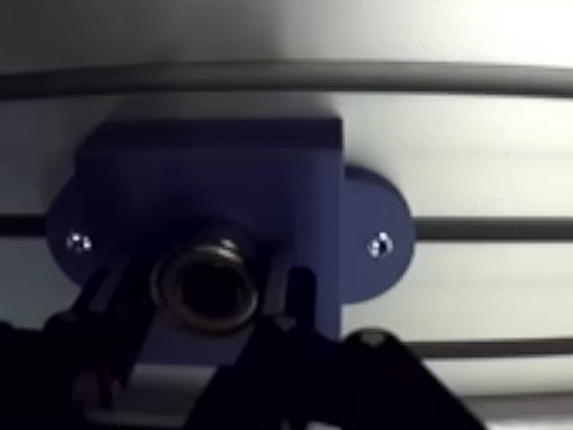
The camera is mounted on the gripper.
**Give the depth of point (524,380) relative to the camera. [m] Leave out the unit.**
0.230

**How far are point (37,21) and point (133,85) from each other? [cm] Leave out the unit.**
3.7

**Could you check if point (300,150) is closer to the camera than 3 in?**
no

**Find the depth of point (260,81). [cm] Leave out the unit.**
18.9

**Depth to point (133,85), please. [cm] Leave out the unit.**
19.2

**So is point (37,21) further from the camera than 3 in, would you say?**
yes

